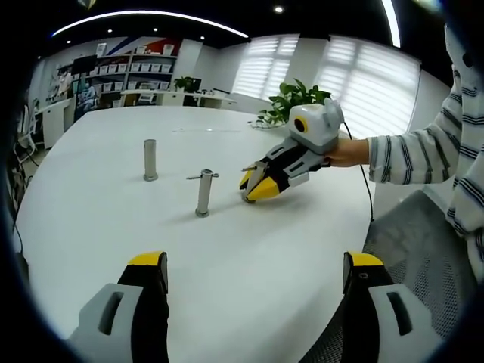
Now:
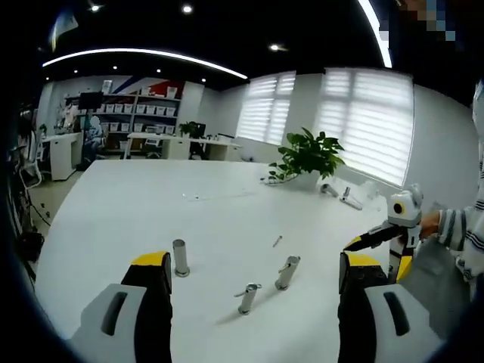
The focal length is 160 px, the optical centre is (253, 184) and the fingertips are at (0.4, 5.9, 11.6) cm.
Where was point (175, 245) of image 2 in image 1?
[145, 146]
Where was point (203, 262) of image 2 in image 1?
[172, 172]
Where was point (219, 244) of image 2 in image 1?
[193, 160]
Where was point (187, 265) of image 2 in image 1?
[155, 171]
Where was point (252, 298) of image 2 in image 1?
[208, 189]
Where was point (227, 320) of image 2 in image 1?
[184, 219]
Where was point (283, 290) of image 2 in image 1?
[249, 203]
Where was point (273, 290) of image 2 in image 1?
[238, 202]
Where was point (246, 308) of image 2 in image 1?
[203, 208]
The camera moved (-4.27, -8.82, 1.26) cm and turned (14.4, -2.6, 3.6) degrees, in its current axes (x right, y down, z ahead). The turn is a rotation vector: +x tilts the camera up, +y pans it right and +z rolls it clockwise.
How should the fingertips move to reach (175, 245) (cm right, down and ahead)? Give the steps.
Match in image 1: (145, 146)
Lens distortion: too large to triangulate
Depth by eye ~ 19.8 cm
Right of the camera ~ -11.2 cm
Down from the camera ~ 8.7 cm
Offset = (right, down, depth) - fingertips = (-11.2, 8.7, 19.8) - (0.4, 5.9, 11.6) = (-11.6, 2.8, 8.2) cm
If I closed now, would that point be between the fingertips? no
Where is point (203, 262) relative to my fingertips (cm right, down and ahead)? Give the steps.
Match in image 1: (172, 172)
Lens distortion: too large to triangulate
Depth by eye ~ 25.7 cm
Right of the camera ~ -9.1 cm
Down from the camera ~ 14.2 cm
Offset = (right, down, depth) - fingertips = (-9.1, 14.2, 25.7) - (0.4, 5.9, 11.6) = (-9.5, 8.3, 14.1) cm
If I closed now, would that point be between the fingertips? no
